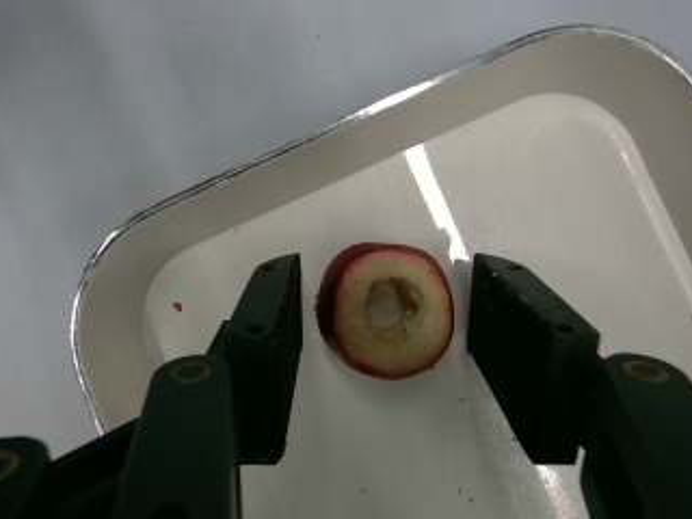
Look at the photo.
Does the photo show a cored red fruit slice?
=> yes
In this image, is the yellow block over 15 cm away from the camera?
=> not visible
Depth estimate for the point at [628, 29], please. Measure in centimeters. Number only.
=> 11.8
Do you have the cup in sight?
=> no
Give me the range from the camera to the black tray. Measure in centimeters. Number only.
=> black tray not found
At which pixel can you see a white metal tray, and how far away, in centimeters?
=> [561, 130], 11.6 cm
